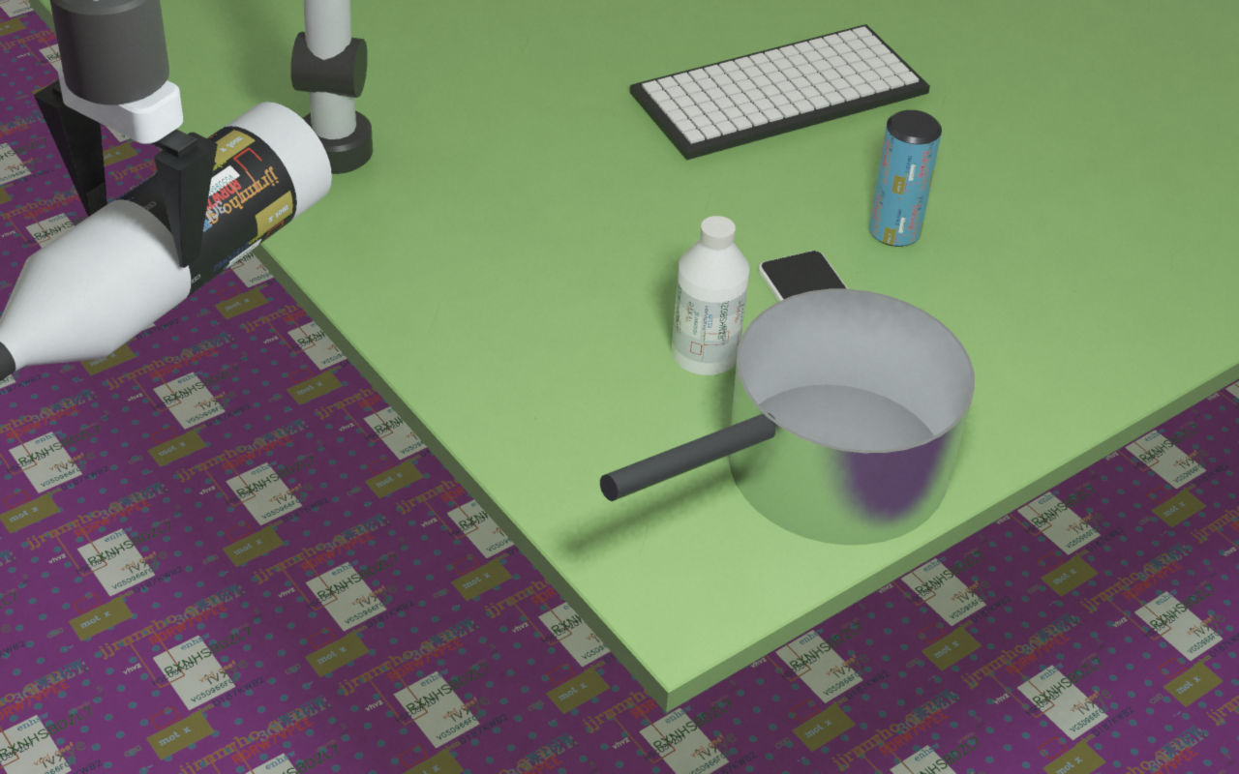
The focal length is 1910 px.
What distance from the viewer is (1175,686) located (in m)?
2.62

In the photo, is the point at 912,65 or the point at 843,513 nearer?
the point at 843,513

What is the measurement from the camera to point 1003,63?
2.14 meters

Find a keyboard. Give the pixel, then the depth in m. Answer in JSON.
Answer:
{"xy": [777, 91], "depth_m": 2.053}

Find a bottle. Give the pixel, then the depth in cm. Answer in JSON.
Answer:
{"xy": [710, 300], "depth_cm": 169.1}

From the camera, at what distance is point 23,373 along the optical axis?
9.689 feet

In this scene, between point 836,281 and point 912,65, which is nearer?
point 836,281

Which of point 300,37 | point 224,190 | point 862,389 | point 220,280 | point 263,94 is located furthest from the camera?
point 220,280

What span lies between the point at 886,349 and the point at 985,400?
115 millimetres

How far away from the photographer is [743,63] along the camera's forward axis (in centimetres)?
208.8

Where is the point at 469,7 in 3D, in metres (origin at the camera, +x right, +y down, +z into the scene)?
(-0.170, -0.432, 2.173)

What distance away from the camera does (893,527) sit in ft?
5.28

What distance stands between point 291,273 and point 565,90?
1.335ft

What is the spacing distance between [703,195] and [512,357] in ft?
1.02

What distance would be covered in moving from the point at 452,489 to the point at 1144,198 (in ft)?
3.96

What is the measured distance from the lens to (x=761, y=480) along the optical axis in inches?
63.28

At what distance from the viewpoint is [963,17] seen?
86.76 inches

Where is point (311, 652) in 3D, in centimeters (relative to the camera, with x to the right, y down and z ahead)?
(-41.8, 36.0, 259.3)

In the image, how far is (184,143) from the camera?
1298 millimetres
